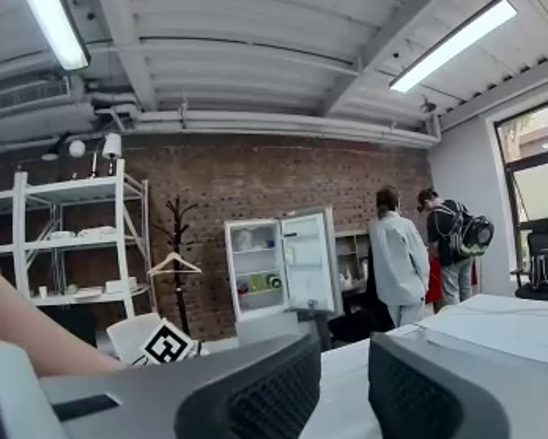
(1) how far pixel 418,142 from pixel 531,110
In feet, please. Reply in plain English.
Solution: The distance from pixel 418,142 to pixel 531,110 is 5.6 ft.
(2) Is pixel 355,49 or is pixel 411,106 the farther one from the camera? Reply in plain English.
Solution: When pixel 355,49 and pixel 411,106 are compared by camera distance, the farther is pixel 411,106.
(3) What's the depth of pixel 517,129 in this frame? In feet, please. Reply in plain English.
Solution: The distance from the camera to pixel 517,129 is 6.5 ft.
